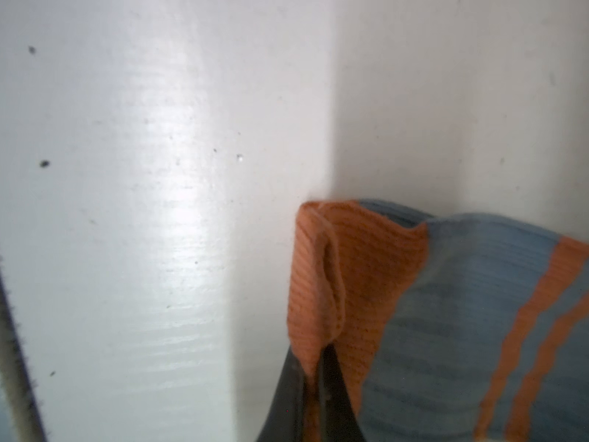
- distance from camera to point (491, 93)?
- It's roughly 8.4 cm from the lens.
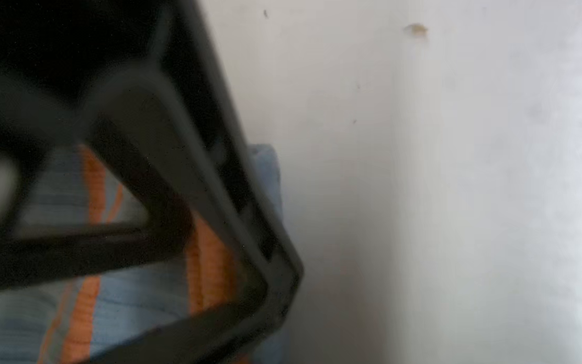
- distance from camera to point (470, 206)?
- It's roughly 8.4 cm from the lens.
